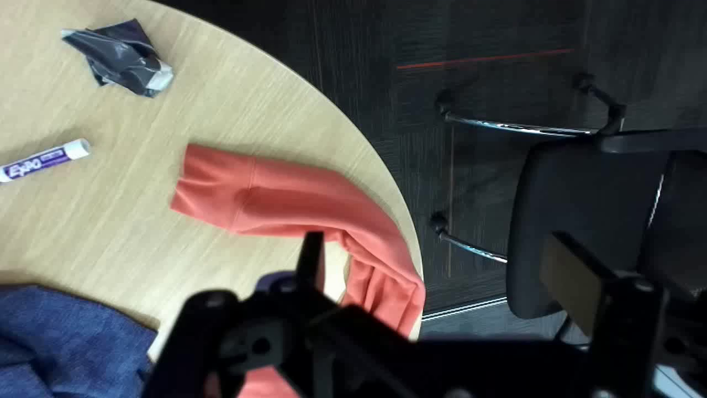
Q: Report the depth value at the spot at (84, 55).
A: 0.42 m
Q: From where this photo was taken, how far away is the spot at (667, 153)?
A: 1.11 m
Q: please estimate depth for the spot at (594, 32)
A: 1.52 m
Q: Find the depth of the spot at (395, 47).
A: 1.38 m
